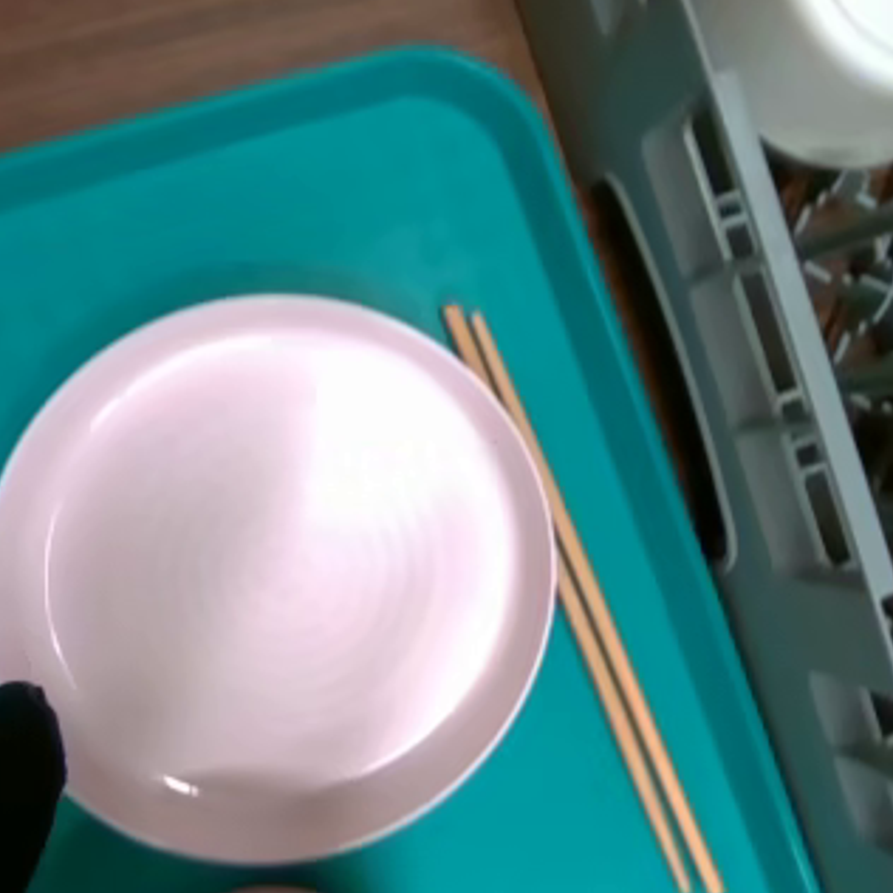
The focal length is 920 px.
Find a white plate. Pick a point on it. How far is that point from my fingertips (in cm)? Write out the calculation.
Where the fingertips would meet: pixel (490, 734), depth ≈ 9.5 cm
White plate: pixel (267, 589), depth ≈ 31.9 cm
Forward = object depth - fingertip depth = 31.9 - 9.5 = 22.4 cm
Right of the fingertips ≈ -8.0 cm
Down from the fingertips ≈ 2.9 cm
Distance = √(forward² + right² + down²) = √(22.4² + (-8.0)² + 2.9²) = 24.0 cm
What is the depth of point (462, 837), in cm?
33.4
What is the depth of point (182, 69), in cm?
32.7
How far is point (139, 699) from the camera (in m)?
0.306
